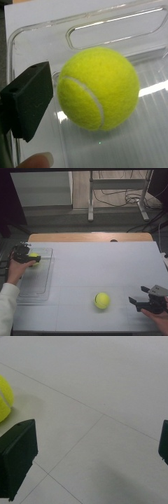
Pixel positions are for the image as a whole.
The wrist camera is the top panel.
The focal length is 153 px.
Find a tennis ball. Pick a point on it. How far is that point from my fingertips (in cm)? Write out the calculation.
Where the fingertips would meet: pixel (108, 77), depth: about 10.8 cm
Tennis ball: pixel (99, 87), depth: about 9.7 cm
Forward = object depth - fingertip depth = 9.7 - 10.8 = -1.1 cm
Right of the fingertips: about -0.6 cm
Down from the fingertips: about 0.7 cm
Straight-line distance = sqrt(forward^2 + right^2 + down^2) = sqrt((-1.1)^2 + (-0.6)^2 + 0.7^2) = 1.4 cm
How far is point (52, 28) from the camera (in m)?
0.11
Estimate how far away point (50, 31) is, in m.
0.11
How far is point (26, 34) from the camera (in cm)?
10.6
